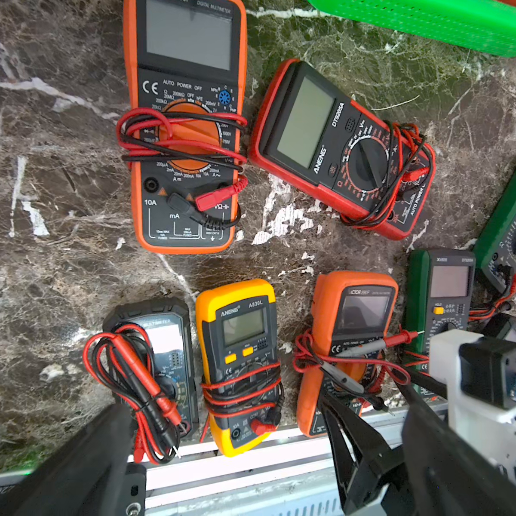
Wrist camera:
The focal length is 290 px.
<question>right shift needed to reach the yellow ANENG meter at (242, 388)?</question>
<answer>No</answer>
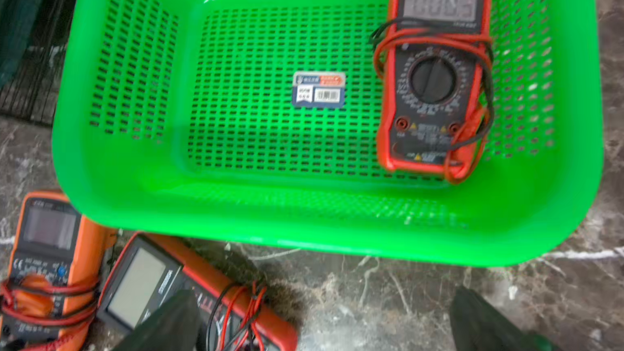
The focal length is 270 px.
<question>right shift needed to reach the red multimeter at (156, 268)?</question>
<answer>No</answer>
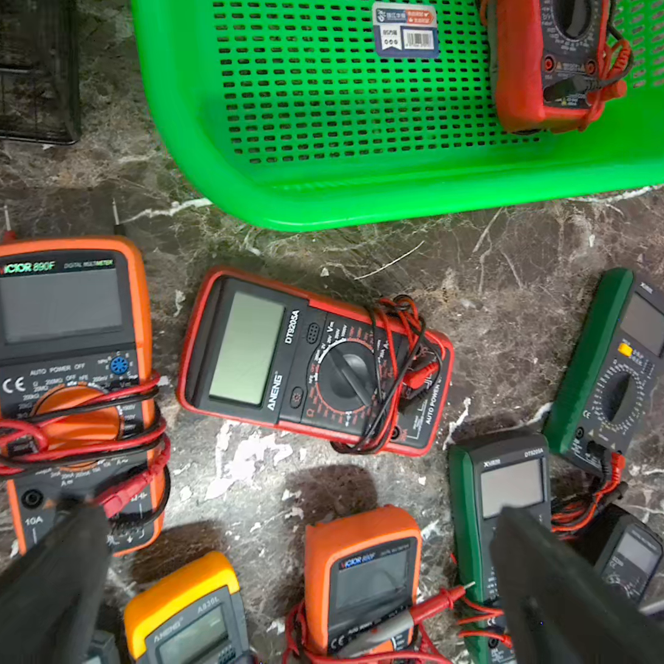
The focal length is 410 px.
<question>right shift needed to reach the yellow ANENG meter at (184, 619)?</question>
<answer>No</answer>
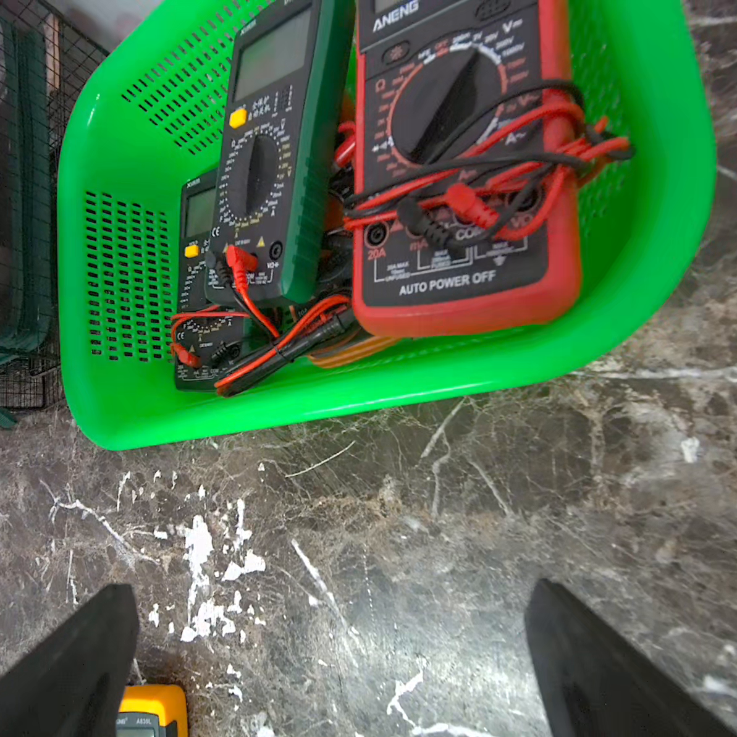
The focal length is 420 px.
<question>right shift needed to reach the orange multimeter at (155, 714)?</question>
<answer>No</answer>
